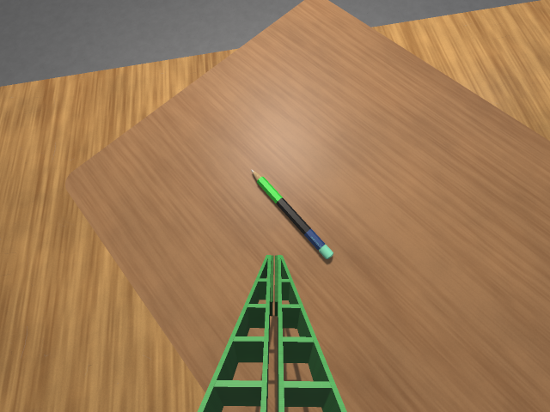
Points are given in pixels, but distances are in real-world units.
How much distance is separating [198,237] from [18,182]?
193 millimetres

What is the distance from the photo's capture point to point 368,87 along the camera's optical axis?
8.47 inches

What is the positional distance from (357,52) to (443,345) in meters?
0.282

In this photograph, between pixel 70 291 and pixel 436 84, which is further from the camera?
pixel 436 84

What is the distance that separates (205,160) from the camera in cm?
20.1

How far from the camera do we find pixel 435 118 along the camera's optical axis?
20.2cm

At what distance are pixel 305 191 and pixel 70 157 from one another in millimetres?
237

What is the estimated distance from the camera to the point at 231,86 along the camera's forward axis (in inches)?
8.80

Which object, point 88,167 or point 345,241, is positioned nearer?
point 345,241

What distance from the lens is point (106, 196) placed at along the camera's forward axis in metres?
0.196

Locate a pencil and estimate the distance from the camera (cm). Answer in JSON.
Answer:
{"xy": [293, 216], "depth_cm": 17.5}

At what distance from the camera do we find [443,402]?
14.3cm

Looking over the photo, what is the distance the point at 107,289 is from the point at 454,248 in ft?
0.942

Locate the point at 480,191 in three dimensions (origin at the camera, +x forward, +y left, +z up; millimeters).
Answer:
(181, -179, 12)

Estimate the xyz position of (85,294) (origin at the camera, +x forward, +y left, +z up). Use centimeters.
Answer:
(17.4, 15.8, -7.4)

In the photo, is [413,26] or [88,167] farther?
[413,26]

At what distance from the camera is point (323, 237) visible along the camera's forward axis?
177 millimetres

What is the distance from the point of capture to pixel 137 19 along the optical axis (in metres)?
1.618
